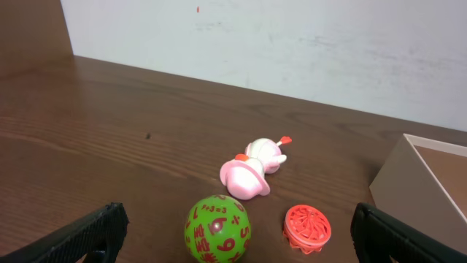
Operator: Report fingertip-to-box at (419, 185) range.
Robot: The distance separating the box from the fingertips is 260mm.
Operator: Follow the gripper's pointing line: does it get within 50mm of the pink duck toy? (Y/N)
Robot: N
Operator: Determine if the green numbered ball is positioned left of the end effector. (Y/N)
Robot: Y
Operator: How far must the end effector move forward until its tips are level with the green numbered ball?
Robot: The approach depth from the fingertips to the green numbered ball is about 79mm.
Operator: how far forward must the claw go to be level with the pink duck toy
Robot: Looking down the gripper's axis, the fingertips are behind the pink duck toy by 173mm.
